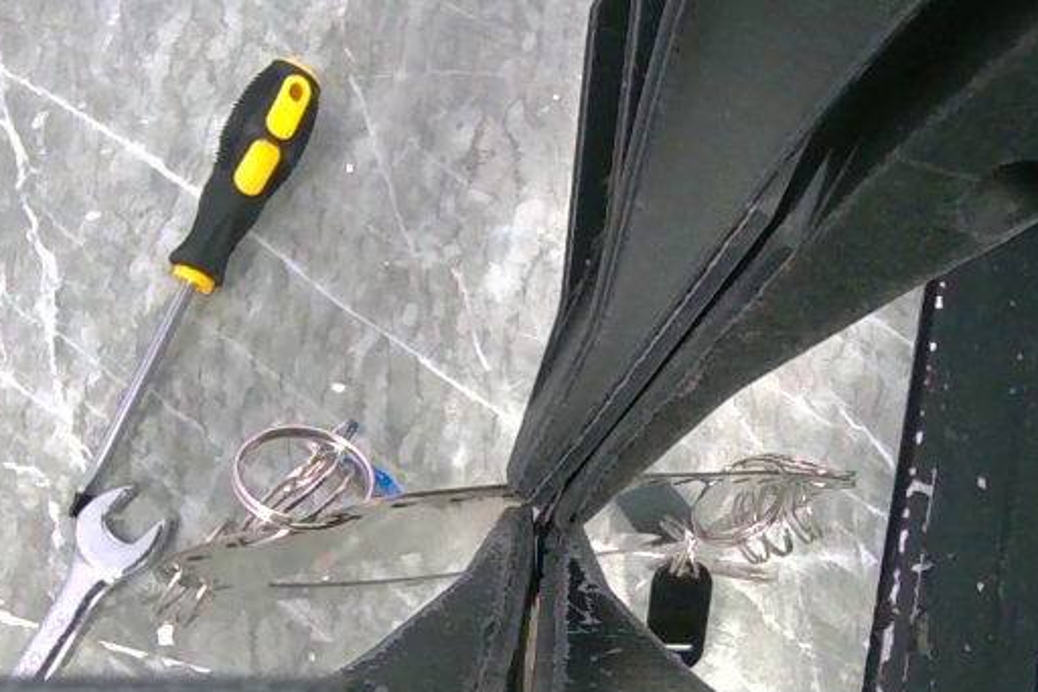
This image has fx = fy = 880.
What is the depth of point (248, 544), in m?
0.330
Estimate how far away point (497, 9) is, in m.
0.401
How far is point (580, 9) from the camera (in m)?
0.404
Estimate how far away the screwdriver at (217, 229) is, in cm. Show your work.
Real size: about 19.7 cm
Edge pixels: (75, 515), (300, 65)
Size in the image = sqrt((300 - 75)^2 + (515 - 65)^2) = 503 px
Depth = focal length * real size / size in the image = 880 * 19.7 / 503 = 34.5 cm
